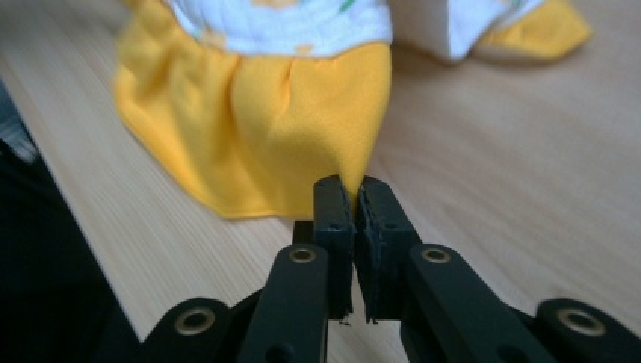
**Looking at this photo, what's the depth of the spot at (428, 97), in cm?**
The camera is 17.4 cm from the spot at (428, 97).

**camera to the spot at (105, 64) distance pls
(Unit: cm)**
Roughly 22.2 cm from the viewpoint.

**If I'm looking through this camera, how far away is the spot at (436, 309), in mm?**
Close to 56 mm.

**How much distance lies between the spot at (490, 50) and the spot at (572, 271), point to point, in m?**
0.124 m

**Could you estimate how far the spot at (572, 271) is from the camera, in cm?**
The depth is 12.5 cm.

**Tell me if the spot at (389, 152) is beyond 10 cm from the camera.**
yes

